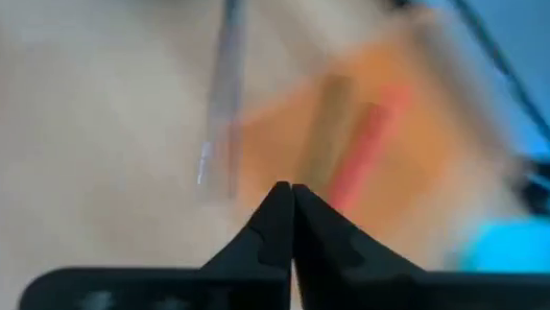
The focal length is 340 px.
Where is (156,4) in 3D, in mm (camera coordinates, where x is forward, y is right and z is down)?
(295, -107, -135)

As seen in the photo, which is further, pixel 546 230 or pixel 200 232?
pixel 546 230

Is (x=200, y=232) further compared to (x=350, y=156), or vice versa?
(x=350, y=156)

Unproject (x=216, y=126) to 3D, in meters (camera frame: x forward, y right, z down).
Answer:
(0.303, -0.053, -0.025)

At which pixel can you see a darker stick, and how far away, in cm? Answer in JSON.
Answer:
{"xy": [328, 124], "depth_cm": 34.2}

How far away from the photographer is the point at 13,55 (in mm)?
251

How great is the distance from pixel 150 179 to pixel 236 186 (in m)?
0.07

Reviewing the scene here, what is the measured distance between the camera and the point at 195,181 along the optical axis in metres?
0.29

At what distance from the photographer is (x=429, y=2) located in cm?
39.5

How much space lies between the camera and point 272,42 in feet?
1.09

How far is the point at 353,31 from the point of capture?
1.203 feet

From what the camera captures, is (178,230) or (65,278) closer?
(65,278)

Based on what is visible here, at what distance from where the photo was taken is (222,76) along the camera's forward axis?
0.31 metres

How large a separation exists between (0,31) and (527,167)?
51.5cm

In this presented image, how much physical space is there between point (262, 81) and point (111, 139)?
0.475 feet

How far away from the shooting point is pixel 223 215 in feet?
0.97

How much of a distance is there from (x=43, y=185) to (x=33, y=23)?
131mm

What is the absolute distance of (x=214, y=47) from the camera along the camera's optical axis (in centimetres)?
31.0
